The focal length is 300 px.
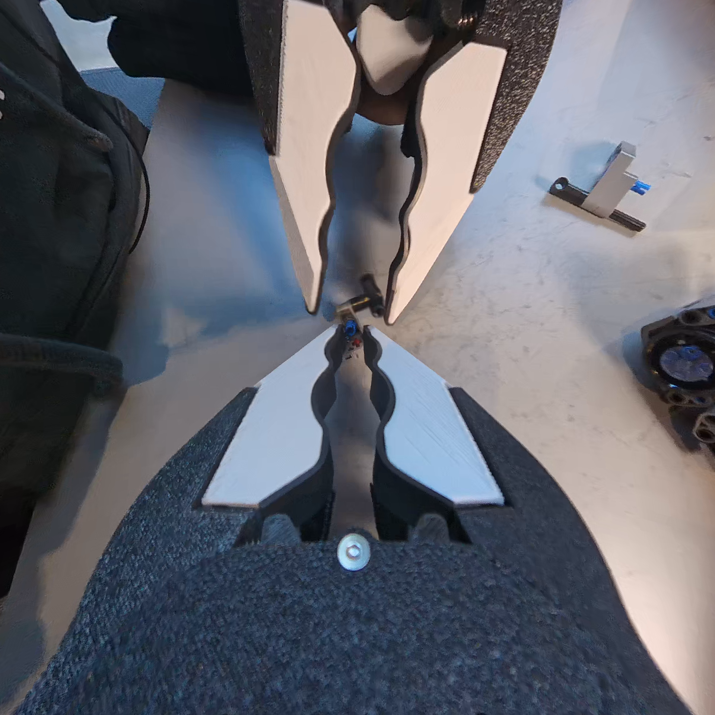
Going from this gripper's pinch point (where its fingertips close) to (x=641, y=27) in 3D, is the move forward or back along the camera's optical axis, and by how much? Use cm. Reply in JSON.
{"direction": "forward", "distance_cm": 5.3}

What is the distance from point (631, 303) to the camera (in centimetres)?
16.2

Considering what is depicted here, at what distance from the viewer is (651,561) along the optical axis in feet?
0.440

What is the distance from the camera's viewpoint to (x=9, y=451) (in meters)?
0.132

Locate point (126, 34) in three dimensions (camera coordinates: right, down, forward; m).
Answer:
(-0.169, -0.236, 0.219)

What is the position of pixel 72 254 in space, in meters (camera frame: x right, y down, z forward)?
(-0.147, -0.053, 0.154)

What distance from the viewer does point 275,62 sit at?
0.321ft

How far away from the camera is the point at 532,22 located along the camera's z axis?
9.3 cm

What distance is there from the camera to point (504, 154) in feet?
0.624

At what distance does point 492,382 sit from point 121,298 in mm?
225

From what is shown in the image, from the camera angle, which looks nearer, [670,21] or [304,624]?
[304,624]

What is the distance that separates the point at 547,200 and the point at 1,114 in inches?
10.73

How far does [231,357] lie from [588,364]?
0.194 metres

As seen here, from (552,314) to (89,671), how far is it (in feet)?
0.655

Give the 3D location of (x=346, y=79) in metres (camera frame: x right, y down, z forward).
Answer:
(-0.004, -0.093, 0.100)

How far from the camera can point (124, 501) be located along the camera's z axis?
157 millimetres

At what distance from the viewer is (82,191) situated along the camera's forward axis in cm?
16.2

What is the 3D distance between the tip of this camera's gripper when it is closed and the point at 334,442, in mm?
60

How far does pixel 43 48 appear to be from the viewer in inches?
6.01

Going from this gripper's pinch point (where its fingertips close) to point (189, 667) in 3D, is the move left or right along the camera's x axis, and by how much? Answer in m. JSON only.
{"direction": "left", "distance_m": 0.022}

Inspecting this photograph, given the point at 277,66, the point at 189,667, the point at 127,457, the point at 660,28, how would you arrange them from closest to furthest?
the point at 189,667 < the point at 277,66 < the point at 127,457 < the point at 660,28

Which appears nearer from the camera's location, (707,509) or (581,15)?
(707,509)

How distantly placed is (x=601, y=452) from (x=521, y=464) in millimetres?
112

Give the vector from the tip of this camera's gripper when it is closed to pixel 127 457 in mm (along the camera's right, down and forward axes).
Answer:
(-125, 68, 10)

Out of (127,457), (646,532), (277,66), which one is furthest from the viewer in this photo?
(127,457)

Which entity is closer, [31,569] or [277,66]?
[277,66]

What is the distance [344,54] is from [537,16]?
0.060m
